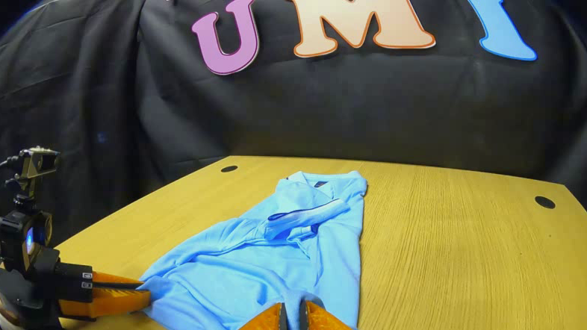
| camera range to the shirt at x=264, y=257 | 11.9 inches |
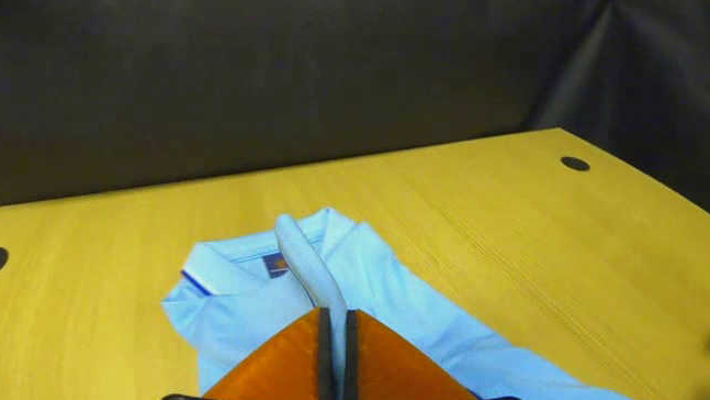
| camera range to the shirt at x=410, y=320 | 9.5 inches |
